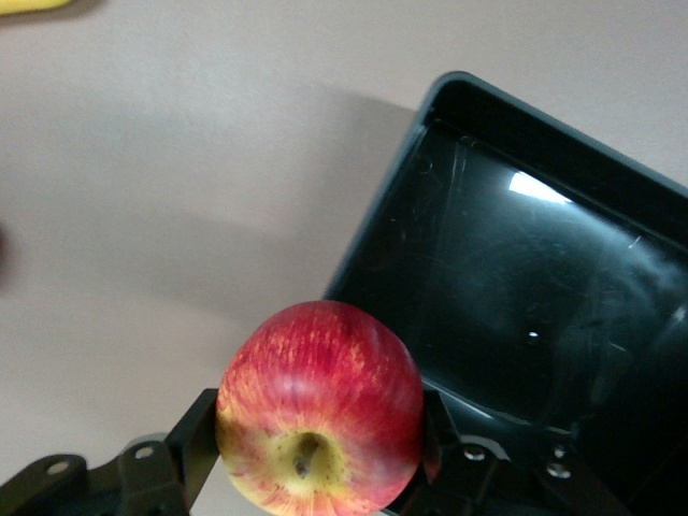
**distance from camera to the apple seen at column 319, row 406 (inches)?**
4.9 in

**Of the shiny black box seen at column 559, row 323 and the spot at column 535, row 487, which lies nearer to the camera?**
the spot at column 535, row 487

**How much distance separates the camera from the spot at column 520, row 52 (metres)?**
0.280 m

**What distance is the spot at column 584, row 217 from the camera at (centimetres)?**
29.9 cm

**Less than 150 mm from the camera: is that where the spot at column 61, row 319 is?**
no

